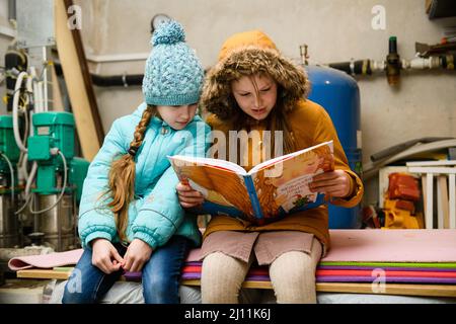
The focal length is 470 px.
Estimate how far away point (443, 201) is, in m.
2.273
